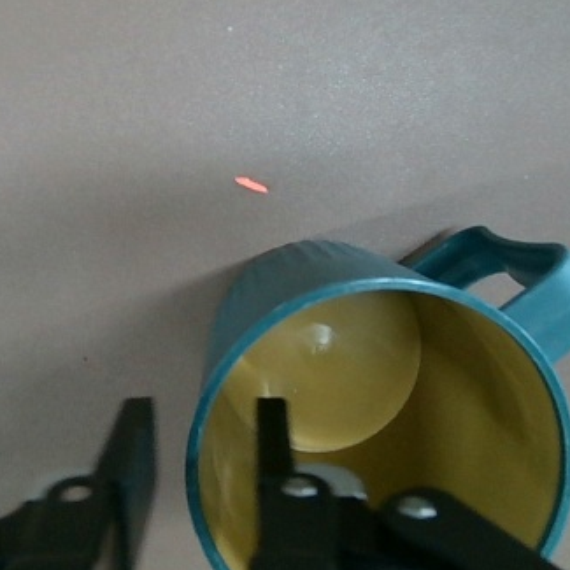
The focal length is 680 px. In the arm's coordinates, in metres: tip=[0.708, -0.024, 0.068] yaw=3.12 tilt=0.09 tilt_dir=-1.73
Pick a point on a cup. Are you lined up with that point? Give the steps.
Cup: pixel (413, 383)
Where the gripper would land: (203, 435)
Error right in the image ≈ 0.067 m
Error up in the image ≈ -0.009 m, after correcting for the viewing angle (in raw pixels, the point is above the landing spot)
Image right, in the arm's axes = (cos(yaw), sin(yaw)) = (cos(3.12), sin(3.12)) = (-1.000, 0.022)
Image up, in the arm's axes = (-sin(yaw), cos(yaw)) = (-0.022, -1.000)
Move = error right × image right + error up × image up = 0.067 × (-1.000, 0.022) + (-0.009) × (-0.022, -1.000) = (-0.067, 0.010) m
Target = tip + move = (0.708, -0.024) + (-0.067, 0.010) = (0.641, -0.014) m
Distance to move = √((-0.067)² + 0.010²) = 0.068 m
Lined up (within 0.02 m)? 0.068 ≥ 0.02, so no
